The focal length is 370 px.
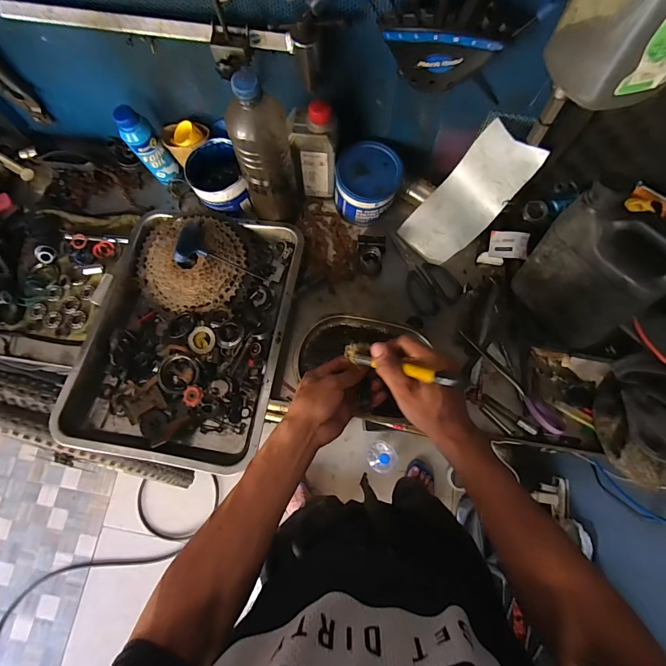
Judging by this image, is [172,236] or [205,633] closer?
[205,633]

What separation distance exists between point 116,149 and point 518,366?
78.7 cm

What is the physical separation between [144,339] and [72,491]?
1150 millimetres

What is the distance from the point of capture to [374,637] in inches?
10.95

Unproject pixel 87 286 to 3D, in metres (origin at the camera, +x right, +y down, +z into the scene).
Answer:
(-0.423, -0.080, 0.634)

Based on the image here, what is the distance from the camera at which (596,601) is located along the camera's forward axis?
12.65 inches

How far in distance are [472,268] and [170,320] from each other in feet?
1.657

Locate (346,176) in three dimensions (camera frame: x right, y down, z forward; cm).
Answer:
(2.1, -24.4, 58.0)

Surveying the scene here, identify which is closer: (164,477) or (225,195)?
(225,195)

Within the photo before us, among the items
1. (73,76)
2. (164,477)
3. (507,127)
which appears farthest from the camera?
(164,477)

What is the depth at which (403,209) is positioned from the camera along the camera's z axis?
2.170 ft

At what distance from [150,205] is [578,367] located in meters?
0.779

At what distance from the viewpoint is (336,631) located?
28.1 centimetres

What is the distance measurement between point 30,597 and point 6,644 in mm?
135

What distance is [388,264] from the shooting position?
64.1 centimetres

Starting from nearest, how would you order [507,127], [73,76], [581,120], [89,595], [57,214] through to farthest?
[581,120] → [507,127] → [73,76] → [57,214] → [89,595]

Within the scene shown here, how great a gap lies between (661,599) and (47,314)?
117.1 cm

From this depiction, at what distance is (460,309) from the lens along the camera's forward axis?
60.6cm

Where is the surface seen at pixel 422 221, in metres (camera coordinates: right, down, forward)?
(0.151, -0.188, 0.628)

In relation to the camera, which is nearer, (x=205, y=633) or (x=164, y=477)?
(x=205, y=633)

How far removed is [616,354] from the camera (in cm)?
50.5

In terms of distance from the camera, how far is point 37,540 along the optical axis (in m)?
1.300

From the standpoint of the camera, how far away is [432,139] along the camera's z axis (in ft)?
1.912
